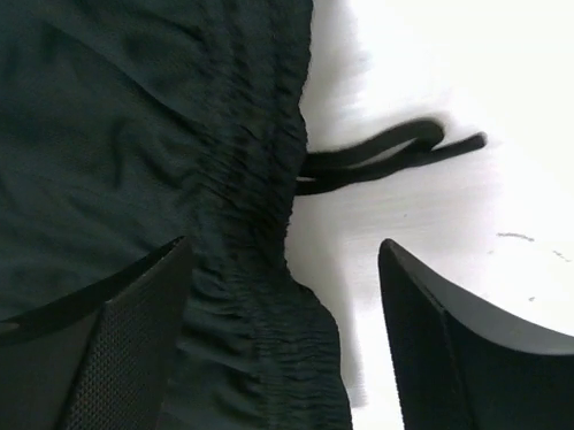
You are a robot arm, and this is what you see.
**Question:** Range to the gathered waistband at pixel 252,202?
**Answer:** 199 mm.

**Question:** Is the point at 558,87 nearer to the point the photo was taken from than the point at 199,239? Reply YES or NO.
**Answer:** YES.

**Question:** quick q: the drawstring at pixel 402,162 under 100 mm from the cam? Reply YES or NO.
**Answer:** NO.

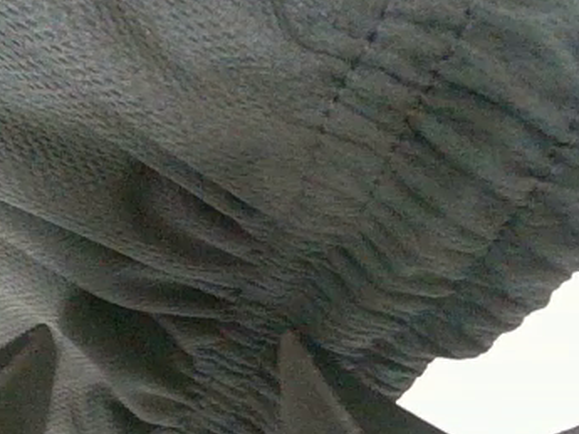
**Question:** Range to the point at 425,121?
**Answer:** 116 mm.

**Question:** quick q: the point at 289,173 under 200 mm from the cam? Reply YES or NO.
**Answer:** YES.

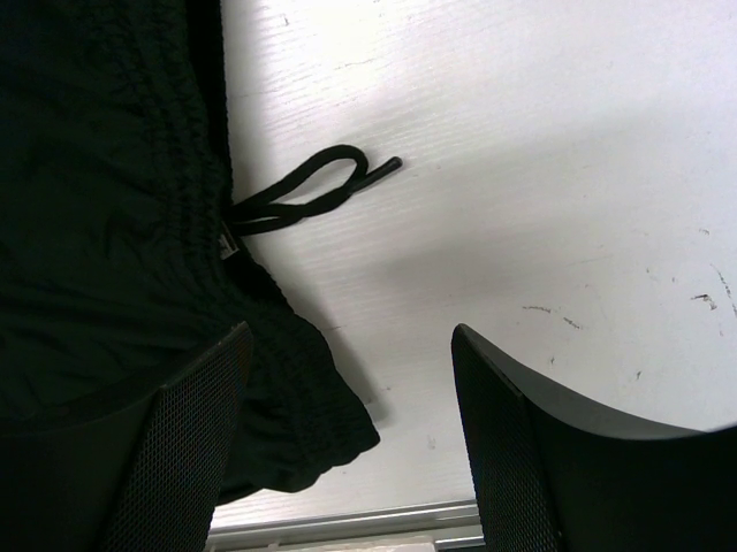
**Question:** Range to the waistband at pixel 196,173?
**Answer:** 203 mm.

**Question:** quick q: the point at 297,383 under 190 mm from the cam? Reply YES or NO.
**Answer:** NO.

